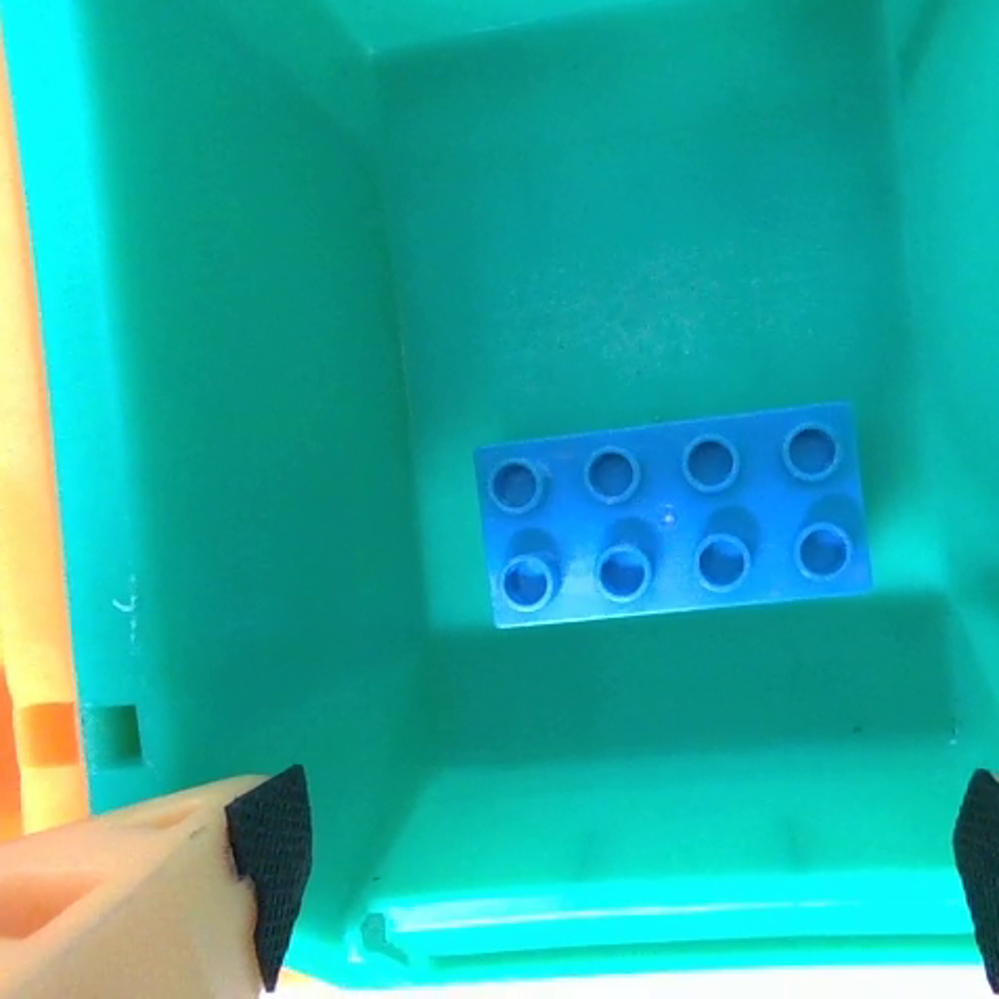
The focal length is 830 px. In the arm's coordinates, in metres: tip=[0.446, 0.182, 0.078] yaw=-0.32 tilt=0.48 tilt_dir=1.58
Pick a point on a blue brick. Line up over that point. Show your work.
Blue brick: at (673, 512)
Spot straight below the gripper: (684, 688)
Gap right in the picture ~ 0.000 m
Gap up in the picture ~ 0.035 m
Picture right, in the arm's axes = (cos(yaw), sin(yaw)) = (cos(-0.32), sin(-0.32)) = (0.949, -0.315)
Picture up, in the arm's axes = (-sin(yaw), cos(yaw)) = (0.315, 0.949)
Move = gap right * picture right + gap up * picture up = 0.000 * (0.949, -0.315) + 0.035 * (0.315, 0.949) = (0.011, 0.033) m
Target = tip + move = (0.446, 0.182) + (0.011, 0.033) = (0.457, 0.215) m
Length of the move = sqrt(0.011**2 + 0.033**2) = 0.035 m
Lined up already (within 0.02 m)? 0.035 >= 0.02, so no
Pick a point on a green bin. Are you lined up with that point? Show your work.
Green bin: at (206, 413)
Spot straight below the gripper: (684, 688)
Gap right in the picture ~ -0.056 m
Gap up in the picture ~ 0.048 m
Picture right, in the arm's axes = (cos(yaw), sin(yaw)) = (cos(-0.32), sin(-0.32)) = (0.949, -0.315)
Picture up, in the arm's axes = (-sin(yaw), cos(yaw)) = (0.315, 0.949)
Move = gap right * picture right + gap up * picture up = -0.056 * (0.949, -0.315) + 0.048 * (0.315, 0.949) = (-0.038, 0.063) m
Target = tip + move = (0.446, 0.182) + (-0.038, 0.063) = (0.408, 0.245) m
Length of the move = sqrt((-0.038)**2 + 0.063**2) = 0.074 m
Lined up (within 0.02 m)? 0.074 >= 0.02, so no
